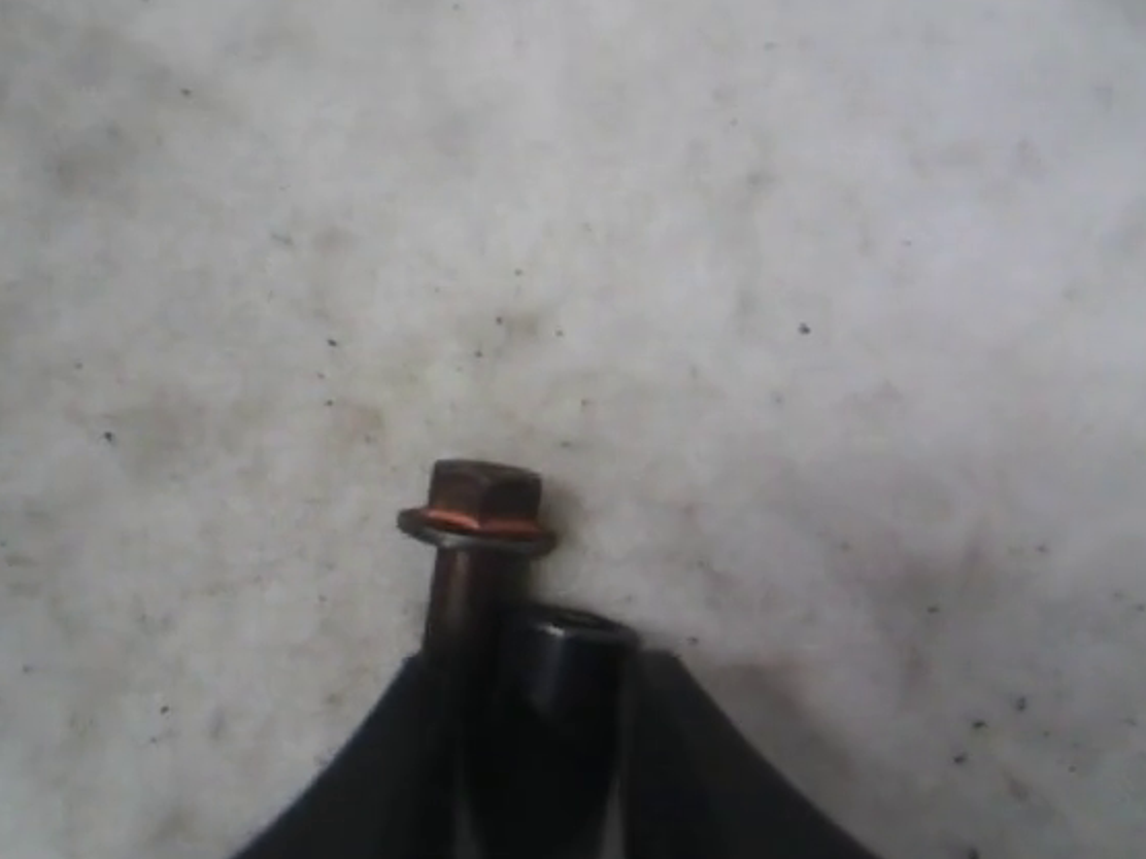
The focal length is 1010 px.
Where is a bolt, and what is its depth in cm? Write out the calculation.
Location: (485, 532)
Edge pixels: (423, 636), (507, 467)
Apparent span = sqrt((507 - 423)^2 + (636 - 467)^2) = 189 px
Actual span: about 2.3 cm
Distance = focal length * actual span / apparent span = 1010 * 2.3 / 189 = 12.3 cm
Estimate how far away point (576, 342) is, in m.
0.133
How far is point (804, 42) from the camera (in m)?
0.132
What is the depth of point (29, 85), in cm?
14.3
